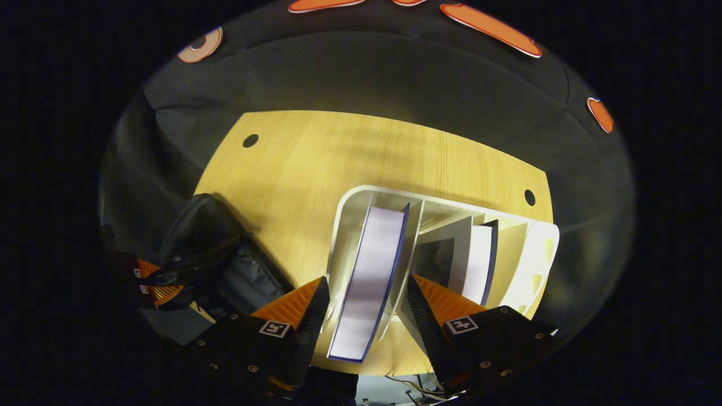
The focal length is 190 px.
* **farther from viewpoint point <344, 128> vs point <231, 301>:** Point <344, 128>
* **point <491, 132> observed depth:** 33 cm
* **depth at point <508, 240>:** 21 cm
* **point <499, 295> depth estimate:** 18 cm
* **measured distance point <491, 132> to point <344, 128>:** 39 cm
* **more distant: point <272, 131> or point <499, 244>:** Point <272, 131>
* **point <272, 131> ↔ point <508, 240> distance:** 64 cm
